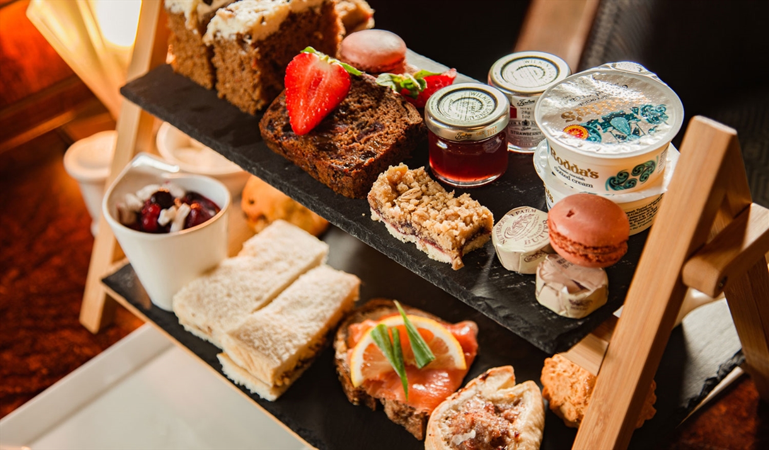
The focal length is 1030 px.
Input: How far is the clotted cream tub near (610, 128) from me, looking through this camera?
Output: About 42.1 cm
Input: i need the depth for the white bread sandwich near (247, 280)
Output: About 57.9 cm
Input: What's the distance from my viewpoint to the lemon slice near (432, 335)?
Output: About 54.2 cm
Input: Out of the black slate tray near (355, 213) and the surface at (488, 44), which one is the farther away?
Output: The surface at (488, 44)
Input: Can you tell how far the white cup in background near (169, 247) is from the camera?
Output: About 55.1 cm
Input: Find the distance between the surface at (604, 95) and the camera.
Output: About 43.5 cm
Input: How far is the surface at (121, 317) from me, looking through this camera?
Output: About 68.3 cm
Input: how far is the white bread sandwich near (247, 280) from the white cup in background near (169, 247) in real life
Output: About 5.1 cm
